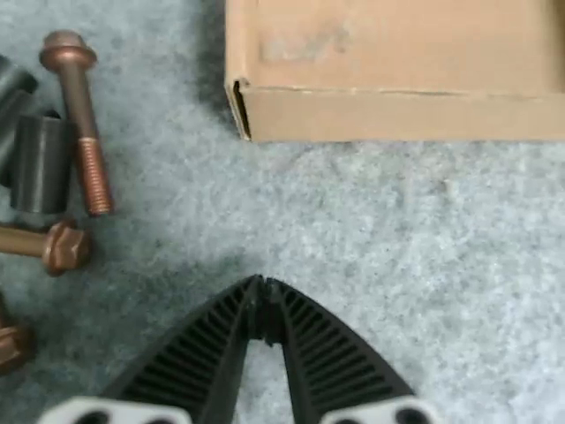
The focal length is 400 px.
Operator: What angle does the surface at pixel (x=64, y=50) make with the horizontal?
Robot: 29°.
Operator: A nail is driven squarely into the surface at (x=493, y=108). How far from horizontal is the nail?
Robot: 4°.
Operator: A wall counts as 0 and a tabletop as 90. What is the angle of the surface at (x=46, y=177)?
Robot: 65°.
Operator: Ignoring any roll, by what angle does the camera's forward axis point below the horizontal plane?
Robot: 76°.
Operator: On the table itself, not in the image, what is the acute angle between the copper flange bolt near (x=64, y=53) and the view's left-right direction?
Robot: 68°.
